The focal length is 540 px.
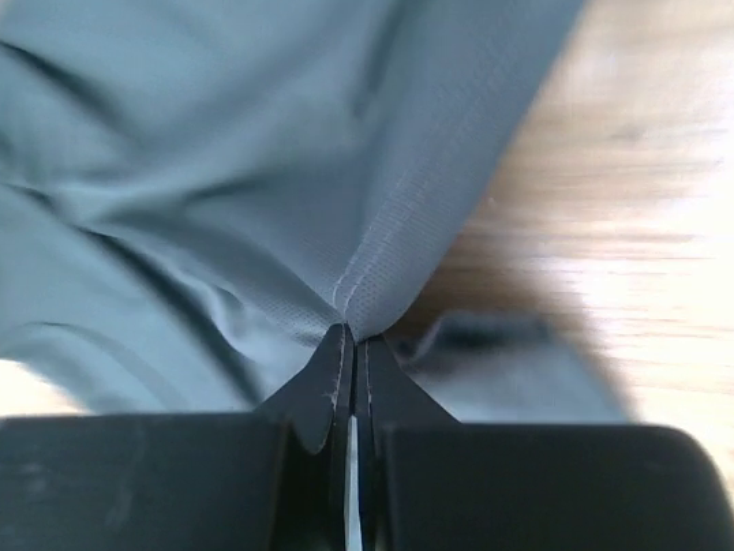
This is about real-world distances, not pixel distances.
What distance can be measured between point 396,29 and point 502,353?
0.135 m

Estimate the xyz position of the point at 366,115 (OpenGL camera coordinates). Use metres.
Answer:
(0.000, 0.064, -0.214)

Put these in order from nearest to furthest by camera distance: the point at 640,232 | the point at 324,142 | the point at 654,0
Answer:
the point at 654,0 → the point at 640,232 → the point at 324,142

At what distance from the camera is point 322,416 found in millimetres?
83

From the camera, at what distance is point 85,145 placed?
27.5 cm

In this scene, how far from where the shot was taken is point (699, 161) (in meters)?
0.177

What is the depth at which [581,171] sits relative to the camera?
19.2cm

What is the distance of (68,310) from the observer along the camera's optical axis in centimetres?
33.1

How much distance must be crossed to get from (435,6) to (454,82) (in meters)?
0.028

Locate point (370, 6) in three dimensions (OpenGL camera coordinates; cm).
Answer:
(0.1, 9.9, -19.6)

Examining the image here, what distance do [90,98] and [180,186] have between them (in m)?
0.071

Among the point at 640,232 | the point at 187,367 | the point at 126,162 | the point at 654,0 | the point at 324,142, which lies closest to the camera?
the point at 654,0

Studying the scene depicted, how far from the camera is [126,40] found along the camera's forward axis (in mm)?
248

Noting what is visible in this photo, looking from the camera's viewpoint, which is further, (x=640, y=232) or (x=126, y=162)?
(x=126, y=162)

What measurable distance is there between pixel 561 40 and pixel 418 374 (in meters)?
0.140

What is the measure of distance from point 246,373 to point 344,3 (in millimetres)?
187

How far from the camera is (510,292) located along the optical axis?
219 millimetres

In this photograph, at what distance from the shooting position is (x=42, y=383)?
377 millimetres

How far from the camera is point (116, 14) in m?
0.245

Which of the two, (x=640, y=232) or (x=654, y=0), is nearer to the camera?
(x=654, y=0)

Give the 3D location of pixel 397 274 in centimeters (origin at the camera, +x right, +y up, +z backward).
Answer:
(1.0, 0.0, -17.0)

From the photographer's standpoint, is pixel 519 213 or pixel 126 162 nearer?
pixel 519 213
